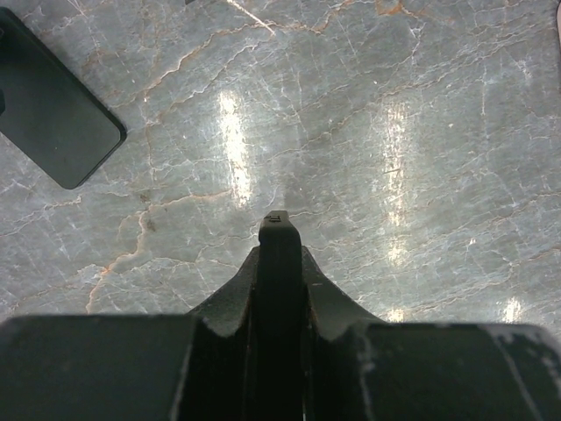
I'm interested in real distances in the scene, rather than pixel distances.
Report the point-to-point distance between point [527, 47] and point [328, 206]. Around 0.169 m.
ok so point [17, 310] and point [60, 111], which one is further away from the camera in this shot It's point [17, 310].
Tell me if point [186, 228] is nearer to the camera than 0.2 m. Answer yes or no. No
Is point [527, 47] nearer than 0.4 m to the camera or not? Answer yes or no. Yes
From this vantage point, how far off is point [328, 206]? About 0.268 m from the camera.
Does point [379, 140] lie beyond 0.1 m of the camera? Answer yes or no. Yes
Depth reading at point [209, 92]? It's 0.242 m away.
